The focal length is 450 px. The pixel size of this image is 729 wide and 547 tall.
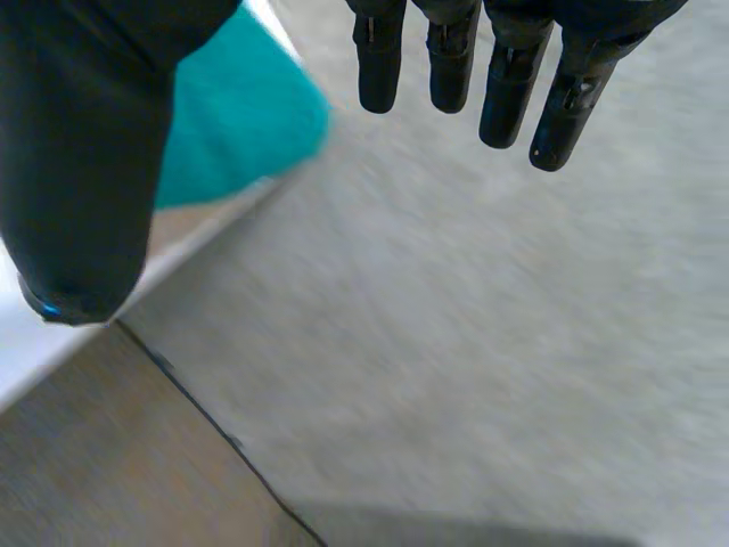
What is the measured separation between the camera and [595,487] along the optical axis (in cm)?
80.6

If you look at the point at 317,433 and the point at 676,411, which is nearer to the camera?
the point at 676,411

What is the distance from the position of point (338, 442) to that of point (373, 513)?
0.774 ft

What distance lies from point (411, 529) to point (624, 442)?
540mm

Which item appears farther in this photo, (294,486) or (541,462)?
(294,486)

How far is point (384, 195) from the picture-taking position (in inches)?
25.26

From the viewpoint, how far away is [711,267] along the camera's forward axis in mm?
563

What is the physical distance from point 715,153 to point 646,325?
243mm

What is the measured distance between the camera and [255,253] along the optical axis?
2.488 ft

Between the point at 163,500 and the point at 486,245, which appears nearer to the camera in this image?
the point at 486,245

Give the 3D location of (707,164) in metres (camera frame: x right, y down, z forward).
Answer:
(0.398, -0.120, 0.509)

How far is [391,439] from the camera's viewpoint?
2.953 ft

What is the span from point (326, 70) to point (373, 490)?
87.2 cm

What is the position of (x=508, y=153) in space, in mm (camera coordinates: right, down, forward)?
(187, -147, 565)

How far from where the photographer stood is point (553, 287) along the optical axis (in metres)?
0.64

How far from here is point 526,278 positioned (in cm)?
64.2

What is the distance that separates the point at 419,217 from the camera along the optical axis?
2.107ft

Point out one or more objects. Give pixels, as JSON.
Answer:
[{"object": "green cloth", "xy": [234, 120]}]
